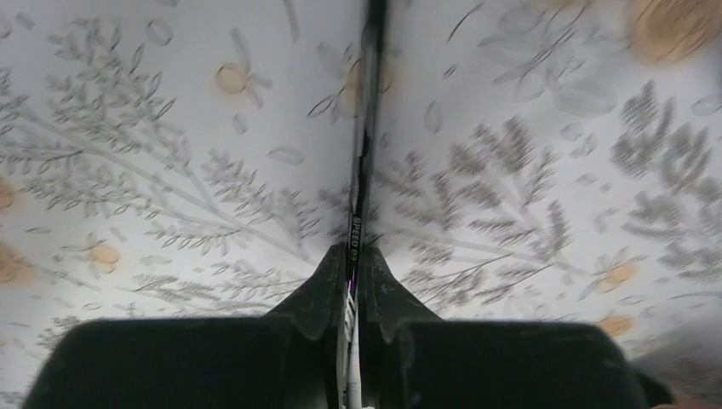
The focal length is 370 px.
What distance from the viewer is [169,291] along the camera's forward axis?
6.47 inches

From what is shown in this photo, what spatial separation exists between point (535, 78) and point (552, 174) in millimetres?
37

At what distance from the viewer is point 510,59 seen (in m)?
0.108

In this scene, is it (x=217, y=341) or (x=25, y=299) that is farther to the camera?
(x=25, y=299)

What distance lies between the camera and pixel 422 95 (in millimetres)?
114

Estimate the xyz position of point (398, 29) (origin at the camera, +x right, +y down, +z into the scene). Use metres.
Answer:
(0.010, -0.051, 0.103)

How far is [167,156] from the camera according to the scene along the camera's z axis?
0.125m

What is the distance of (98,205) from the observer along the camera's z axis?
13.7 cm

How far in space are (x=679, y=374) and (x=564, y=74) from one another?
0.203 metres

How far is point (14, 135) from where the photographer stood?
12.1 centimetres

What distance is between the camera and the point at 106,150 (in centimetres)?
12.4

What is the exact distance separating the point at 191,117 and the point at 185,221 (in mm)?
44

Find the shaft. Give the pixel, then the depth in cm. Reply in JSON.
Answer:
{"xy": [364, 153], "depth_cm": 12.6}

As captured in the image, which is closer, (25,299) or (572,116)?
(572,116)

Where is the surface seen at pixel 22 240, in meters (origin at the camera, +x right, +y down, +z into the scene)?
(-0.138, 0.013, 0.147)

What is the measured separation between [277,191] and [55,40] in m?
0.077

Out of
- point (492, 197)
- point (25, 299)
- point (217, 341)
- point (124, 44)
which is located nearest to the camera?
point (217, 341)

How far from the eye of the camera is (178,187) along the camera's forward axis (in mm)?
133
